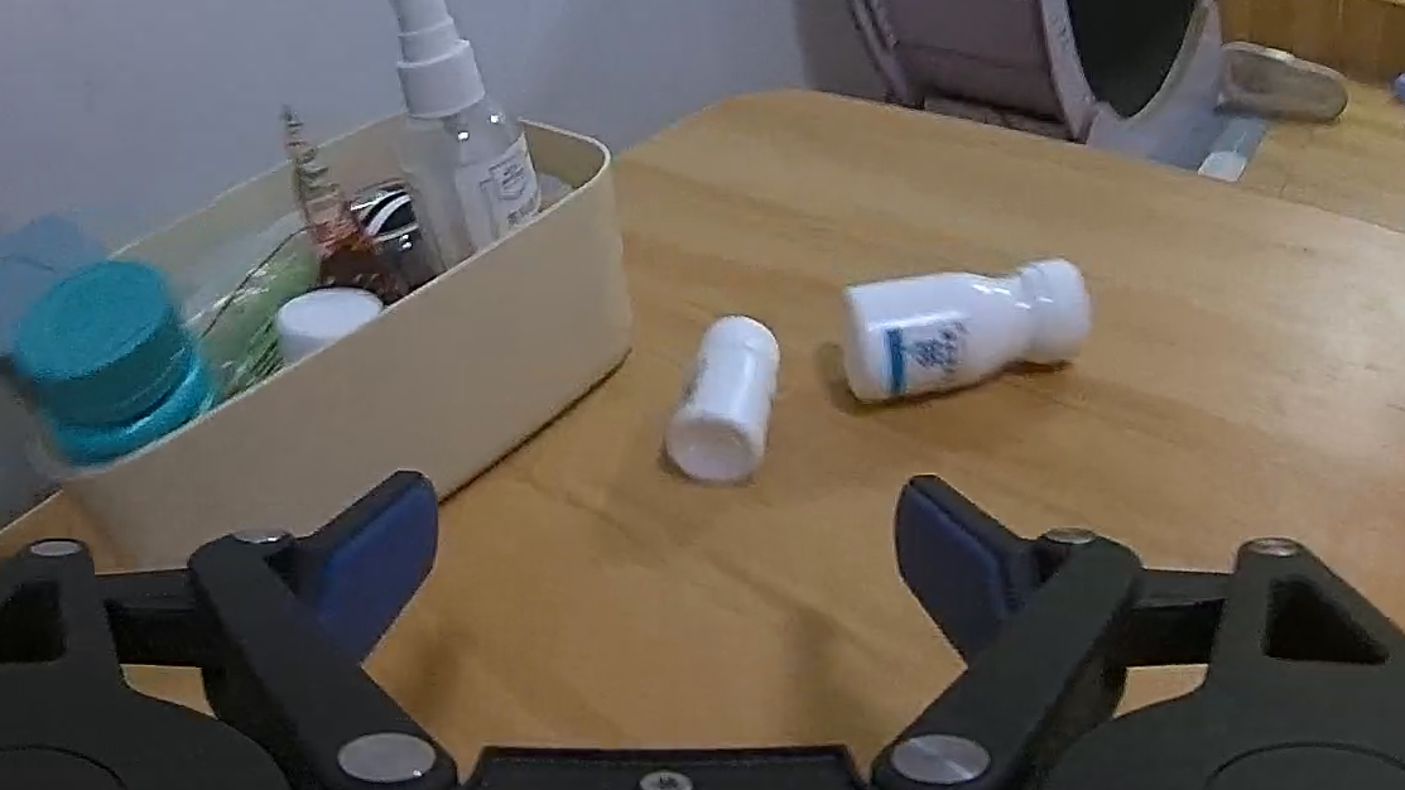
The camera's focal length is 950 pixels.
Q1. Is the small white bottle at x=723, y=399 too wide to grasp if the fingers open to 2 in?
[A] Yes
[B] No
A1. B

Q2. With the small white bottle at x=723, y=399 as the goal, is the required motion of the cream bin at x=503, y=333 to the left or to the right in the image?
[A] left
[B] right
A2. B

Q3. Considering only horizontal position, should the larger white bottle at x=962, y=330 be moved right or left to be centred in the frame?
[A] left
[B] right
A3. A

Q4. Where the white cap at x=326, y=317 is the reference, is the small white bottle at x=723, y=399 right or left of it in the photo?
[A] right
[B] left
A4. A

